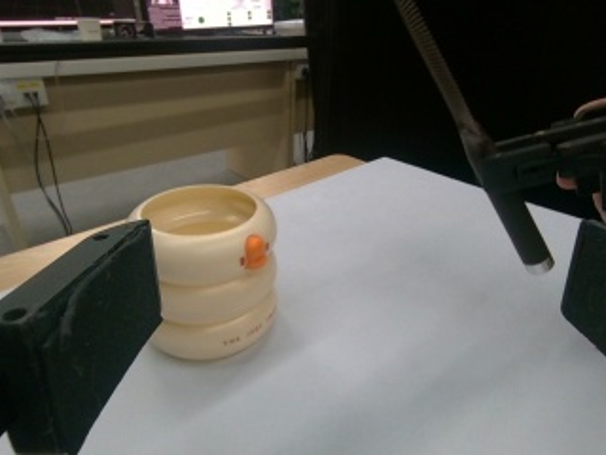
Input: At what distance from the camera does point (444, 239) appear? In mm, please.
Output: 450 millimeters
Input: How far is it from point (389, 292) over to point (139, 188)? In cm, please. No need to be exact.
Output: 213 centimeters
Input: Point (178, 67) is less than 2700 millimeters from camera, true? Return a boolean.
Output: True
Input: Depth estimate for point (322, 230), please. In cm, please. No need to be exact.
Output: 47 centimeters
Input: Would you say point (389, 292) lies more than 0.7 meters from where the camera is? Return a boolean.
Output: False
